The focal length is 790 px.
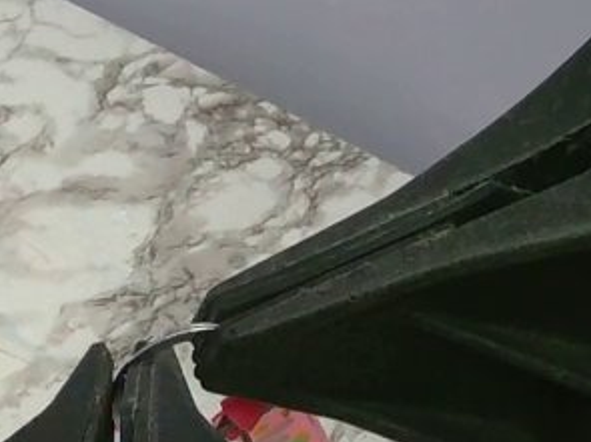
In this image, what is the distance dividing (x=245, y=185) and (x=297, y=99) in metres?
0.166

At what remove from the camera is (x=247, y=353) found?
5.17 inches

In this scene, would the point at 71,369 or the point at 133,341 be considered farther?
the point at 133,341

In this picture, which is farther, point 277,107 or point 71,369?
point 277,107

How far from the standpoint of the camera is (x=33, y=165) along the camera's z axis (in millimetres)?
542

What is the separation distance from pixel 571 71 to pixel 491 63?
52.7 centimetres

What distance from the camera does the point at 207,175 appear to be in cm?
59.9

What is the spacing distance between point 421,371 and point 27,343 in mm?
337

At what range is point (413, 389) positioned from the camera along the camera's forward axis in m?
0.149

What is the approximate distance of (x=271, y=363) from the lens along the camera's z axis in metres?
0.135

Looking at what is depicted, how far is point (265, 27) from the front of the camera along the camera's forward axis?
0.717 m

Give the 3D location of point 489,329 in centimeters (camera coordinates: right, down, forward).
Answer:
(3.4, 1.9, 14.4)

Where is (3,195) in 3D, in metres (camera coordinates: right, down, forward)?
(-0.197, -0.018, 0.510)

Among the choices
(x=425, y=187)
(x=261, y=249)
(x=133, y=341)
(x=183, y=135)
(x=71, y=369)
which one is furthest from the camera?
(x=183, y=135)

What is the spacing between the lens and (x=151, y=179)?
0.573 metres

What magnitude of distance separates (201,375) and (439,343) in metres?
0.043

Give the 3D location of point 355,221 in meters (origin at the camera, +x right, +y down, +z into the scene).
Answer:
(0.010, 0.000, 0.143)

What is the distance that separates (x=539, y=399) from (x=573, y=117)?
5.4cm

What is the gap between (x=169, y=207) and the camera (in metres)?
0.557

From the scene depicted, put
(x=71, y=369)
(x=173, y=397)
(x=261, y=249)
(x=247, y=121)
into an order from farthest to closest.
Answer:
(x=247, y=121), (x=261, y=249), (x=71, y=369), (x=173, y=397)

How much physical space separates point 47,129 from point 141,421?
51.3 cm

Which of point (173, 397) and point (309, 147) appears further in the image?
point (309, 147)

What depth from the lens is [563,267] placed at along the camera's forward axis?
14.2cm
